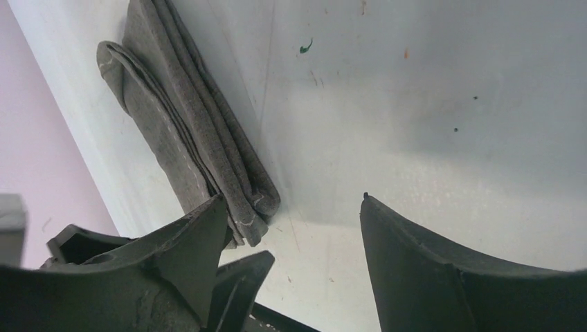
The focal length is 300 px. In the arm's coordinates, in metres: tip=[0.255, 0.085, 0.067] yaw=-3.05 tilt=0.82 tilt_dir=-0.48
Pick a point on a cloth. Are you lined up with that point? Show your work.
Cloth: at (156, 75)
Where the gripper would land, going straight down: (355, 160)
Gap right in the image ~ -0.238 m
Gap up in the image ~ 0.023 m
Image right, in the arm's axes = (cos(yaw), sin(yaw)) = (cos(-3.05), sin(-3.05)) = (-0.996, -0.091)
Image up, in the arm's axes = (-sin(yaw), cos(yaw)) = (0.091, -0.996)
Move = gap right * image right + gap up * image up = -0.238 * (-0.996, -0.091) + 0.023 * (0.091, -0.996) = (0.239, -0.001) m
Goal = tip + move = (0.255, 0.085) + (0.239, -0.001) = (0.494, 0.084) m
Distance to move = sqrt(0.239**2 + (-0.001)**2) = 0.239 m
Lined up (within 0.02 m)? 0.239 >= 0.02, so no
